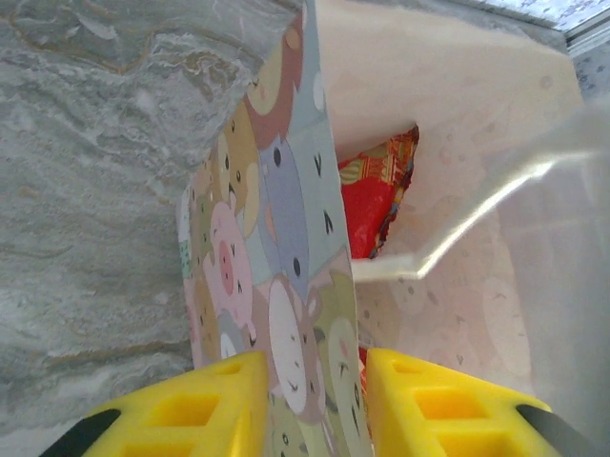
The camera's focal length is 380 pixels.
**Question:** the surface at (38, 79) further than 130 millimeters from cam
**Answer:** yes

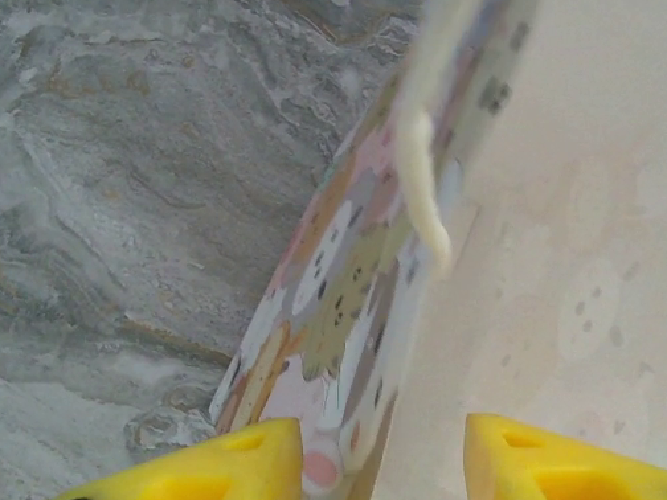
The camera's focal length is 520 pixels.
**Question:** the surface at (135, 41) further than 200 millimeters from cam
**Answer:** yes

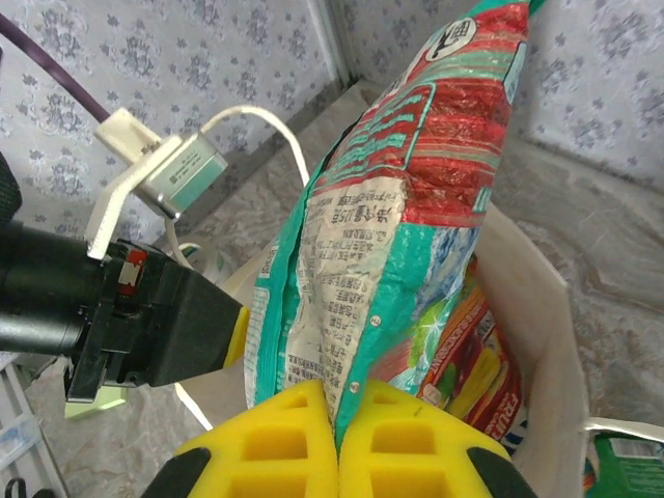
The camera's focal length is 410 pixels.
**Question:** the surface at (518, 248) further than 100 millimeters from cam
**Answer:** yes

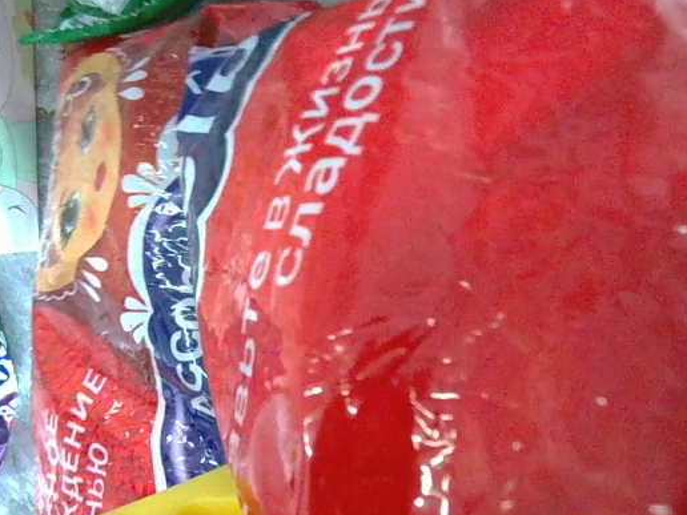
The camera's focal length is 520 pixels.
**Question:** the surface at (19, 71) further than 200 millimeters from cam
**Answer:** yes

